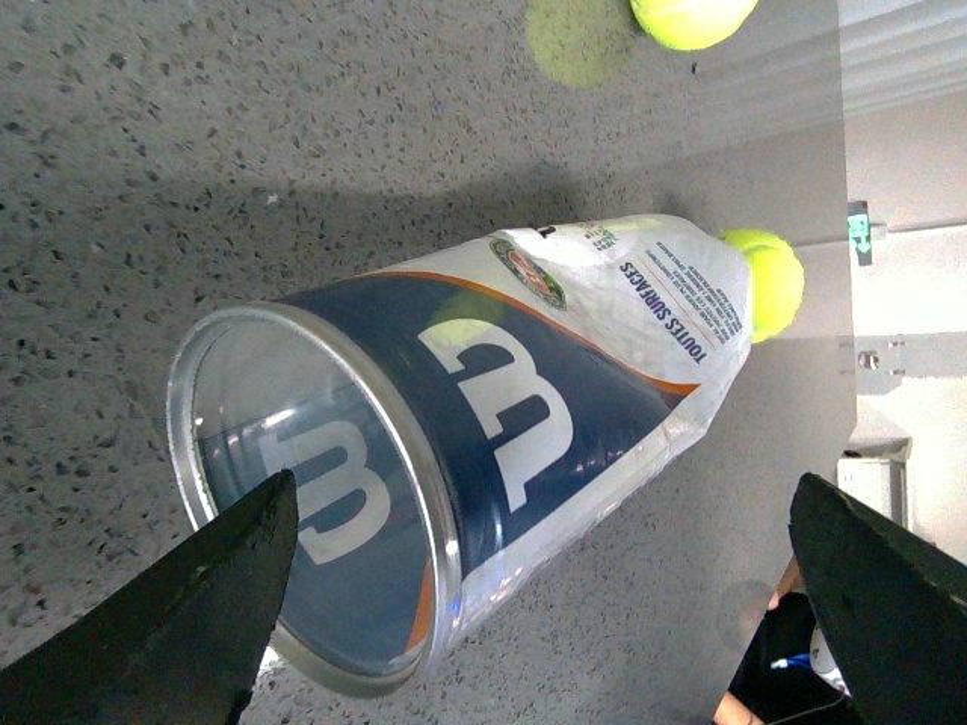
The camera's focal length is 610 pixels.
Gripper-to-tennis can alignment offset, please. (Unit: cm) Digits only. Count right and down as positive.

(-1.2, -1.3)

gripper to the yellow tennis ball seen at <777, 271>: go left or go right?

right

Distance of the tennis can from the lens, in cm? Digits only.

10.5

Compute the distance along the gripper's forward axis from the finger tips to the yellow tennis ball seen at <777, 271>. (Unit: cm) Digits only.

23.8

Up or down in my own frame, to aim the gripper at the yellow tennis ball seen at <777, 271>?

down

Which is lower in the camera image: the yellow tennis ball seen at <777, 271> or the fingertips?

the fingertips

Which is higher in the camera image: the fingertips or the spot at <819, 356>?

the spot at <819, 356>

